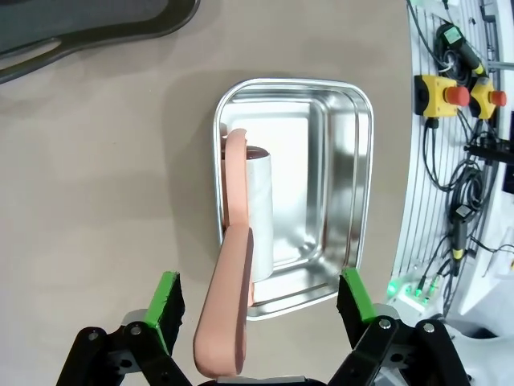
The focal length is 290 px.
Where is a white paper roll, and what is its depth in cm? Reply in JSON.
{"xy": [259, 158], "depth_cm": 19.7}
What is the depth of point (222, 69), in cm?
21.6
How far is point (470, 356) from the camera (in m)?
0.392
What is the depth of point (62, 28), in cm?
15.5
